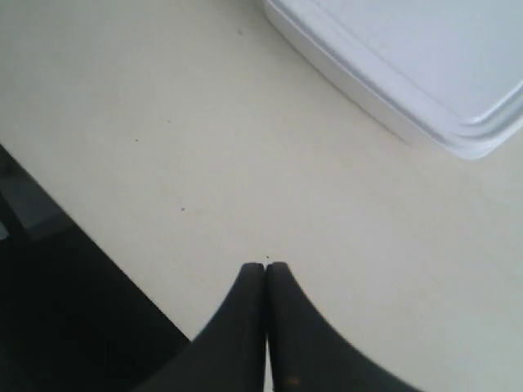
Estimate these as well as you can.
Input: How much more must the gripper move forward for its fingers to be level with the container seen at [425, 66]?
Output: 128 millimeters
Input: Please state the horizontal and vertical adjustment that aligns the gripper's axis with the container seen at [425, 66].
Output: 90 millimeters to the right, then 54 millimeters up
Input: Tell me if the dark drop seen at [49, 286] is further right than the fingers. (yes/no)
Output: No
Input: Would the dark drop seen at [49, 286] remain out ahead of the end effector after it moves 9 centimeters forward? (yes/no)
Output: Yes
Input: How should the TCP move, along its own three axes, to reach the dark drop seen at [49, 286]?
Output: 168 millimeters to the left, then 120 millimeters down, then 177 millimeters forward
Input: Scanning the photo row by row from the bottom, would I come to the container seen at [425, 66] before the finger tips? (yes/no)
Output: No
